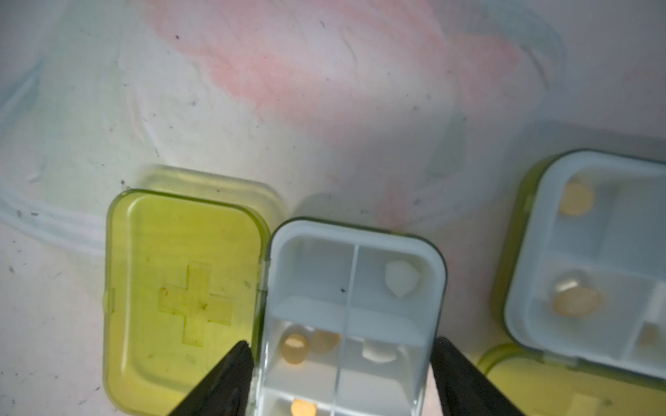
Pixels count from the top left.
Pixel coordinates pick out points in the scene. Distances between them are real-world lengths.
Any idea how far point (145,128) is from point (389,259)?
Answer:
12.5 cm
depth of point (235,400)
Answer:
8.1 cm
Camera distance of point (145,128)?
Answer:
10.9 cm
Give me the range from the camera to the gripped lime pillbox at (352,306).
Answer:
10.5 cm
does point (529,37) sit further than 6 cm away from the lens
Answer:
Yes
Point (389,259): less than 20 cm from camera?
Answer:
Yes
